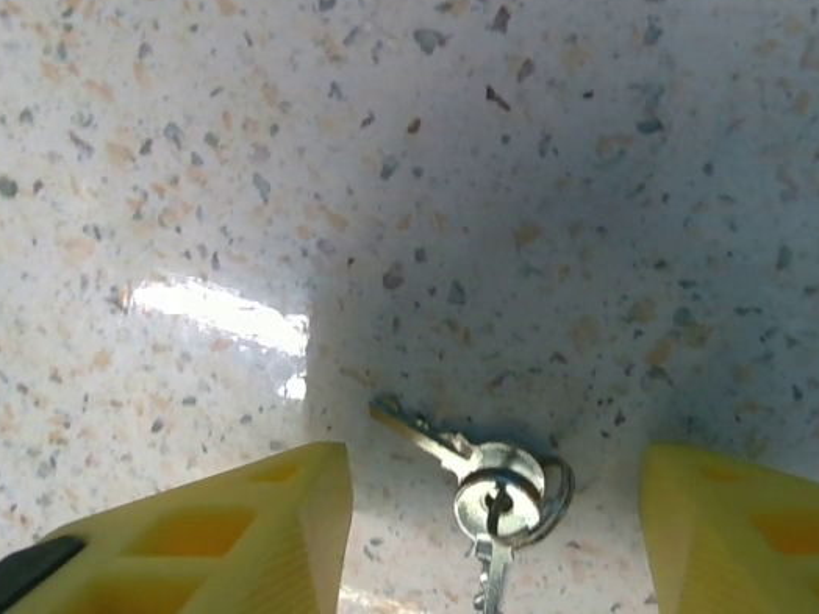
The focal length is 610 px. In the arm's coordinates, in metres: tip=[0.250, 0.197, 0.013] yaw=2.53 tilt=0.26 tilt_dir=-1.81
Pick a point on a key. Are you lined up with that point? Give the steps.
Key: pixel (432, 438)
Spot straight below the gripper: (496, 461)
Gap right in the picture ≈ -0.010 m
Gap up in the picture ≈ 0.003 m
Picture right, in the arm's axes = (cos(yaw), sin(yaw)) = (cos(2.53), sin(2.53)) = (-0.819, 0.574)
Picture up, in the arm's axes = (-sin(yaw), cos(yaw)) = (-0.574, -0.819)
Move = gap right × picture right + gap up × picture up = -0.010 × (-0.819, 0.574) + 0.003 × (-0.574, -0.819) = (0.006, -0.008) m
Goal = tip + move = (0.250, 0.197) + (0.006, -0.008) = (0.256, 0.189) m
Distance to move = √(0.006² + (-0.008)²) = 0.010 m
Lined up (within 0.02 m)? 0.010 < 0.02, so yes
